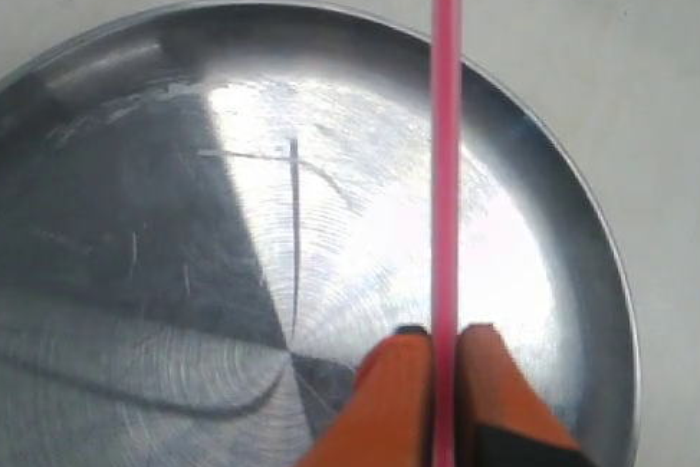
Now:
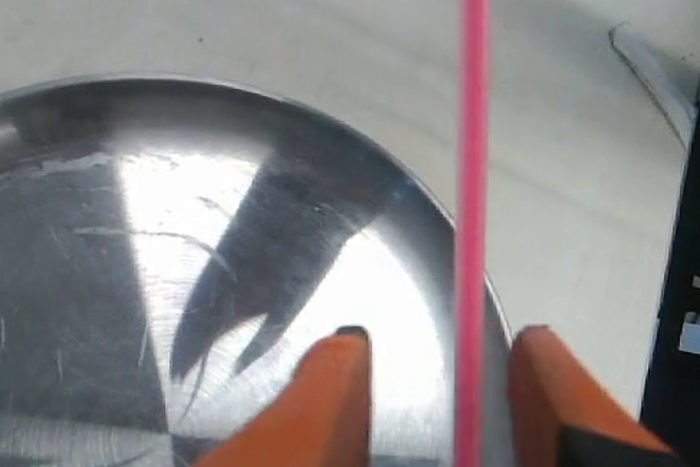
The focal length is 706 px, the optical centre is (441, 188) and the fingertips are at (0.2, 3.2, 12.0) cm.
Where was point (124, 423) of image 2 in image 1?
[246, 338]
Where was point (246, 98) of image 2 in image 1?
[359, 25]
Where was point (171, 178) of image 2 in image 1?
[289, 105]
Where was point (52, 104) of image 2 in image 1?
[176, 27]
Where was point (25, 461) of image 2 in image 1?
[156, 367]
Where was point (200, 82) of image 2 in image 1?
[315, 8]
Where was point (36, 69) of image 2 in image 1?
out of view
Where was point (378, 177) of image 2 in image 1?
[496, 112]
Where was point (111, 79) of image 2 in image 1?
[229, 3]
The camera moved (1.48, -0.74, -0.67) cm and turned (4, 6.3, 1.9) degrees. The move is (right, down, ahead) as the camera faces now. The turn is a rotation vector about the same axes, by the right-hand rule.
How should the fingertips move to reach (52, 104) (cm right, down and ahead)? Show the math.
Match in image 1: (176, 27)
Lens distortion: small
Corrected for the turn = (176, 27) rotated by (-4, -6.3, -1.9) degrees = (83, 82)
Shift in x = 83 - 52 = 31 px
Pixels from centre = 83 - 441 = -358 px
Depth = (focal length * move right - pixels from centre * move ahead) / shift = (706 * 1.48 - (-358) * (-0.67)) / 31 = (1044.88 - 239.86) / 31 = 805.02 / 31 = 26.0 cm
Right of the camera ≈ -14.1 cm
Down from the camera ≈ -3.0 cm
Offset = (right, down, depth) - fingertips = (-14.1, -3.0, 26.0) - (0.2, 3.2, 12.0) = (-14.3, -6.2, 14.0) cm
Between the fingers? no
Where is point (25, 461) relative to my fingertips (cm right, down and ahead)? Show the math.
Match in image 1: (156, 367)
Lens distortion: small
Corrected for the turn = (156, 367) rotated by (-4, -6.3, -1.9) degrees = (61, 443)
Shift in x = 61 - 25 = 36 px
Pixels from centre = 61 - 441 = -380 px
Depth = (focal length * move right - pixels from centre * move ahead) / shift = (706 * 1.48 - (-380) * (-0.67)) / 36 = (1044.88 - 254.6) / 36 = 790.28 / 36 = 22.0 cm
Right of the camera = (x - centre x) * depth / focal length = (25 - 441) * 22.0 / 706 = -13.0 cm
Down from the camera = (y - centre y) * depth / focal length = (461 - 188) * 22.0 / 706 = 8.5 cm
Offset = (right, down, depth) - fingertips = (-13.0, 8.5, 22.0) - (0.2, 3.2, 12.0) = (-13.2, 5.3, 10.0) cm
Between the fingers? no
